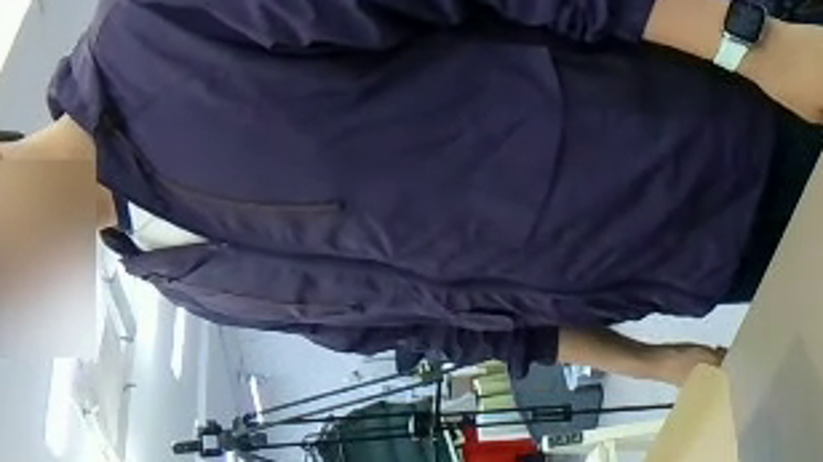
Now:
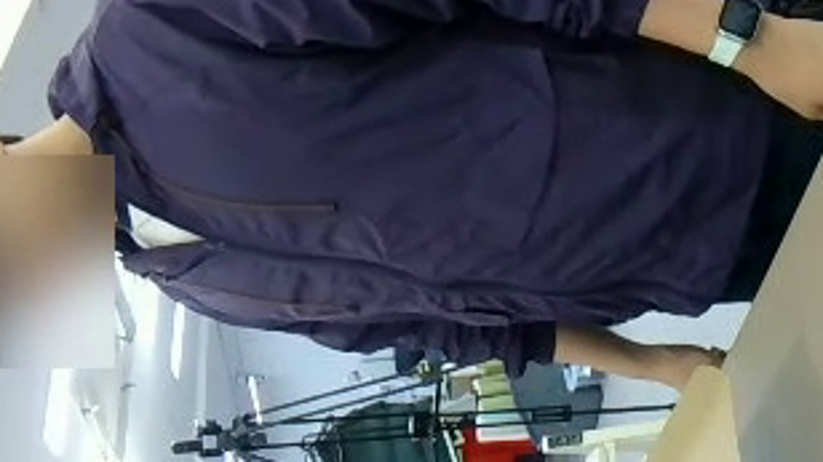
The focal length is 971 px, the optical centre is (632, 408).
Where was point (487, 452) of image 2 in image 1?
[488, 452]
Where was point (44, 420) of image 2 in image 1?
[44, 422]
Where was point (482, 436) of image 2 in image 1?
[482, 436]
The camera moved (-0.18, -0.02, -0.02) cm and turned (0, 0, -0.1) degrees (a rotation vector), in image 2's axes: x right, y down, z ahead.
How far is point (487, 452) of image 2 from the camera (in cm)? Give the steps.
In image 1: (488, 452)
Lens distortion: small
Corrected for the turn = (488, 452) rotated by (0, 0, 0.1) degrees = (488, 452)
Parallax in x = 488 - 487 = 1 px, too small to triangulate
Depth ~ 511.3 cm
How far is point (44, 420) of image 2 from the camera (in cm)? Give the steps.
In image 1: (44, 422)
Lens distortion: too large to triangulate
Depth ~ 368.3 cm
